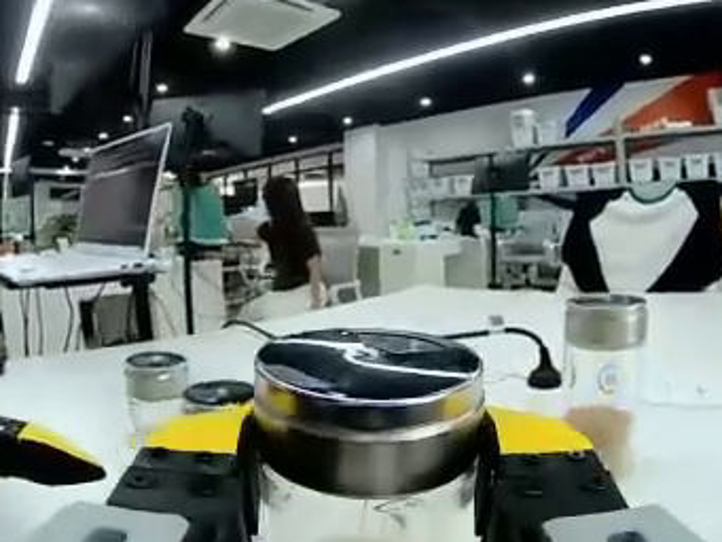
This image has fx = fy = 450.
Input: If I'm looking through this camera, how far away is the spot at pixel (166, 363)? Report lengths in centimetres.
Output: I'd say 27.3 centimetres.
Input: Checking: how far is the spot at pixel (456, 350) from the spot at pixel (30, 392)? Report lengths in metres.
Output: Roughly 0.488 metres in a straight line.
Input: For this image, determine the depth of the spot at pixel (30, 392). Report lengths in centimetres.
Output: Depth: 38.3 centimetres.
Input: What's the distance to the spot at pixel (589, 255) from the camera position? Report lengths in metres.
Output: Looks like 1.052 metres.
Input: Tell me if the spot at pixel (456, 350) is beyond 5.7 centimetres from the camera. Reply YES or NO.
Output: YES
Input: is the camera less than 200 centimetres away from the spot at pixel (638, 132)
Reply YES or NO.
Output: NO
